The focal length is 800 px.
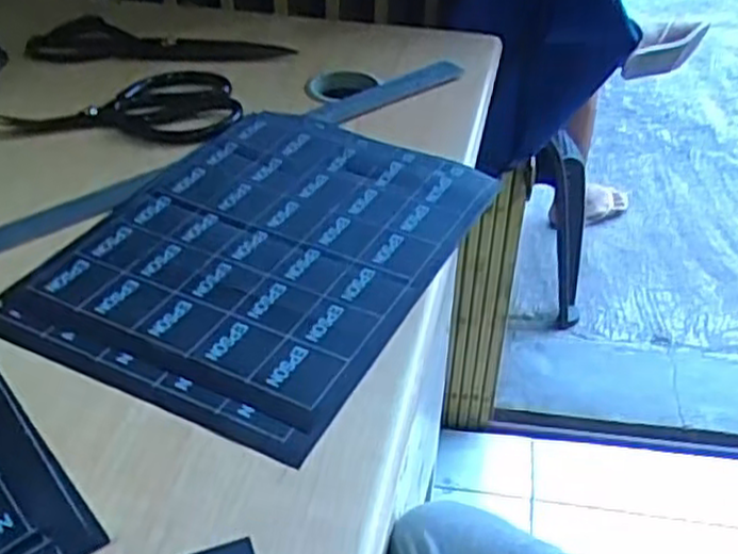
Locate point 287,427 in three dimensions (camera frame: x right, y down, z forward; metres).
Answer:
(-0.041, 0.075, 0.400)

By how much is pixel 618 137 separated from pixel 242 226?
1.904 m

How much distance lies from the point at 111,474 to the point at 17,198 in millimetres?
255

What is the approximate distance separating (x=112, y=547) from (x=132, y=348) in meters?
0.125

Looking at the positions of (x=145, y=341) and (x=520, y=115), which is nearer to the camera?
(x=145, y=341)

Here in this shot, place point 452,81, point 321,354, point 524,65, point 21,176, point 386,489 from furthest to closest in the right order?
point 524,65 → point 452,81 → point 21,176 → point 321,354 → point 386,489

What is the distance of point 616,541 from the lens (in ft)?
4.069

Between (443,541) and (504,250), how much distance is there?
1.596 feet

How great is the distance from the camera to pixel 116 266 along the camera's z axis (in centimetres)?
49.8

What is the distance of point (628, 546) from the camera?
124.3 cm

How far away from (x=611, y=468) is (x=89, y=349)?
3.341 ft

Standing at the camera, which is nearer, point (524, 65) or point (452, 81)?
point (452, 81)

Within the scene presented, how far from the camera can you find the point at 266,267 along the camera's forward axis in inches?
19.62

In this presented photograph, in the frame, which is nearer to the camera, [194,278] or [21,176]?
[194,278]

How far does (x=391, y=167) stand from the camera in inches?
22.85

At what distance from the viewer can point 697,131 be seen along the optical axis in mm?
2303

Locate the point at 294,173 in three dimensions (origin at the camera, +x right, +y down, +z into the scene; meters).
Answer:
(-0.054, -0.074, 0.577)

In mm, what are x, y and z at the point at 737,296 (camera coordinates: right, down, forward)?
(757, 40, 1660)

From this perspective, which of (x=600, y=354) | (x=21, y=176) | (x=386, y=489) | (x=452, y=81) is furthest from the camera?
(x=600, y=354)

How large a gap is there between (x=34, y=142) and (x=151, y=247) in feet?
0.519

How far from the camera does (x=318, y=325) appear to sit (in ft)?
1.502

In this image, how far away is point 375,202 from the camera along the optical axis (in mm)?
553

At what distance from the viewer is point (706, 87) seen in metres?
2.565
